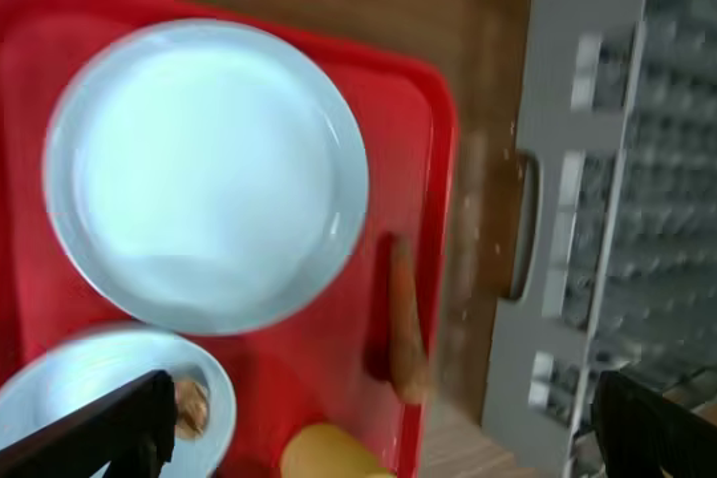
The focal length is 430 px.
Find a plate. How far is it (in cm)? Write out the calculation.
Pixel: (207, 170)
Endpoints: (44, 177), (367, 177)
Size in pixels = 367 - 44 = 323 px
Real size ≈ 18.4 cm
Depth = focal length * real size / size in pixels = 430 * 18.4 / 323 = 24.5 cm
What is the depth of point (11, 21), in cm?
20.4
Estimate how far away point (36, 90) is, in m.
0.216
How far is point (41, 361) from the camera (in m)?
0.220
